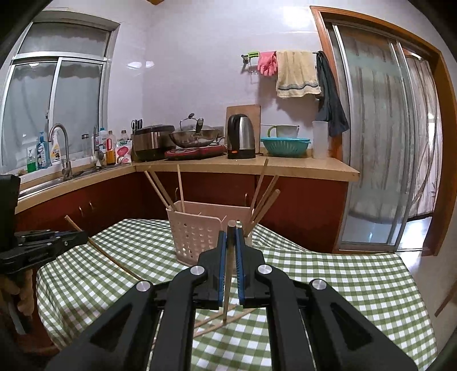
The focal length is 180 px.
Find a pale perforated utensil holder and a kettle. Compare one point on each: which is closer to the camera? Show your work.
Pale perforated utensil holder: pixel (196, 229), depth ~ 34.6 cm
Kettle: pixel (240, 131), depth ~ 81.6 cm
Depths: 34.6 < 81.6
Closer: pale perforated utensil holder
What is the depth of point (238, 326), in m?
0.230
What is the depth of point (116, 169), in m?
0.814
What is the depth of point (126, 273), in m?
0.342
